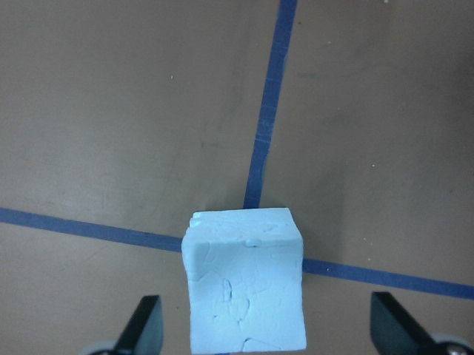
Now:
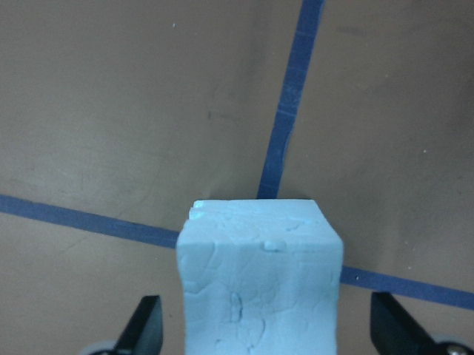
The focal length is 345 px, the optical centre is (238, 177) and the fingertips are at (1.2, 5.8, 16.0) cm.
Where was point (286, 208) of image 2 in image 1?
[265, 215]
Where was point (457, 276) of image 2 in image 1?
[408, 265]
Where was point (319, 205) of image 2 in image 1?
[292, 212]
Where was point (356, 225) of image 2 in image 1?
[323, 226]
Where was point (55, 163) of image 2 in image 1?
[81, 187]
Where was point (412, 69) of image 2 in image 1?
[358, 102]
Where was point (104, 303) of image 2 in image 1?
[122, 299]
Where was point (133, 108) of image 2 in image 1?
[142, 142]
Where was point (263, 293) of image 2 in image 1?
[246, 278]
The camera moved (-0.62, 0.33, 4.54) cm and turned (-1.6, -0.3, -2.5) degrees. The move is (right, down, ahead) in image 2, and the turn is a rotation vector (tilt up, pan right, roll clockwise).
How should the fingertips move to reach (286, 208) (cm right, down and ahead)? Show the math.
Match in image 1: (265, 215)
Lens distortion: small
Without the rotation = (265, 215) rotated by (1.6, 0.3, 2.5) degrees = (265, 206)
Disparity in x = 265 − 286 = -21 px
Pixels from centre = 265 − 238 = 27 px
Depth = (focal length × move right − pixels from centre × move ahead) ÷ disparity = (345 × (-0.62) − 27 × 4.54) ÷ (-21) = (-213.9 − 122.58) ÷ (-21) = -336.48 ÷ (-21) = 16.0 cm
Right of the camera = (x − centre x) × depth ÷ focal length = (286 − 238) × 16.0 ÷ 345 = 2.2 cm
Down from the camera = (y − centre y) × depth ÷ focal length = (208 − 177) × 16.0 ÷ 345 = 1.4 cm
From the fingertips = (right, down, depth) − fingertips = (2.2, 1.4, 16.0) − (1.2, 5.8, 16.0) = (1.0, -4.4, 0.0) cm
Between the fingers? no
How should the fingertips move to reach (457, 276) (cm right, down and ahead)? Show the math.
Match in image 1: (408, 265)
Lens distortion: small
Without the rotation = (408, 265) rotated by (1.6, 0.3, 2.5) degrees = (405, 262)
Disparity in x = 405 − 457 = -52 px
Pixels from centre = 405 − 238 = 167 px
Depth = (focal length × move right − pixels from centre × move ahead) ÷ disparity = (345 × (-0.62) − 167 × 4.54) ÷ (-52) = (-213.9 − 758.18) ÷ (-52) = -972.08 ÷ (-52) = 18.7 cm
Right of the camera = (x − centre x) × depth ÷ focal length = (457 − 238) × 18.7 ÷ 345 = 11.9 cm
Down from the camera = (y − centre y) × depth ÷ focal length = (276 − 177) × 18.7 ÷ 345 = 5.4 cm
From the fingertips = (right, down, depth) − fingertips = (11.9, 5.4, 18.7) − (1.2, 5.8, 16.0) = (10.7, -0.4, 2.7) cm
Between the fingers? no
